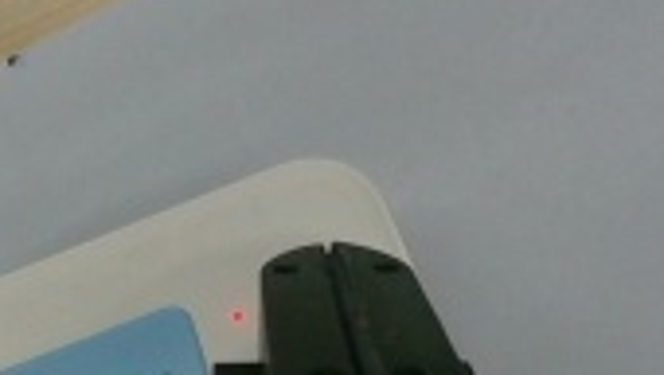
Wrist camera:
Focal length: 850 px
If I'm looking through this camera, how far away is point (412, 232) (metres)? It's about 0.150 m away.
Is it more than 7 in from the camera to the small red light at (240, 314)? No
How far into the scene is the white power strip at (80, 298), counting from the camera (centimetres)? Depth: 12.1 cm.
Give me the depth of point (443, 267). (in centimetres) The depth is 14.7 cm.
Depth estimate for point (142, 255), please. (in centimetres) Looks like 12.2 cm.
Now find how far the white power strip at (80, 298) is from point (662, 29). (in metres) About 0.112 m.
